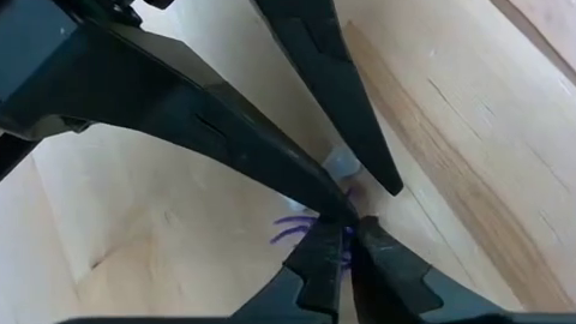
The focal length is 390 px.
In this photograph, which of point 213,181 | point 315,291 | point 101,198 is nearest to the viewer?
point 315,291

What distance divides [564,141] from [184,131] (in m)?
0.09

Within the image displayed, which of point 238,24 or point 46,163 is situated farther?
point 46,163

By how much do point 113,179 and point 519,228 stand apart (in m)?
0.14

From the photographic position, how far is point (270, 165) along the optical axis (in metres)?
0.09

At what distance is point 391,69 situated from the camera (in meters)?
0.12

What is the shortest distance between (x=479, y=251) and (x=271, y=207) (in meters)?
0.06

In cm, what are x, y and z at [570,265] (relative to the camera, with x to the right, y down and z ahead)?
(6.8, 2.5, 8.8)

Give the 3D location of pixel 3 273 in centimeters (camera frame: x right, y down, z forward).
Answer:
(-12.0, 4.7, 17.2)

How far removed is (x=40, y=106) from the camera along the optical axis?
2.96 inches

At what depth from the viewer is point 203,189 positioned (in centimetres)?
13.7

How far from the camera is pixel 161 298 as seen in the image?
5.33 inches

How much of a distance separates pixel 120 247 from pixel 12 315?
6.2 cm

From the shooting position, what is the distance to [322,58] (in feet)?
0.28

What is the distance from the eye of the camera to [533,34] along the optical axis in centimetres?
10.1

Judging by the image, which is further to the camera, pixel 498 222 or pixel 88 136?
pixel 88 136

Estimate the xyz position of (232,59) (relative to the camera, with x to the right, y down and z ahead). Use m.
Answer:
(-0.020, -0.037, 0.143)

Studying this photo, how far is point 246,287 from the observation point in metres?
0.12

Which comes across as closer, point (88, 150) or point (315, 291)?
point (315, 291)

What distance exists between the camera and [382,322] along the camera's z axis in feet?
0.24

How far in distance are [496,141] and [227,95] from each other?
7.0 centimetres

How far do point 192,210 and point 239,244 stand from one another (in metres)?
0.02

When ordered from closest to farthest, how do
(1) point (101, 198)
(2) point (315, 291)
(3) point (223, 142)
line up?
(2) point (315, 291) < (3) point (223, 142) < (1) point (101, 198)
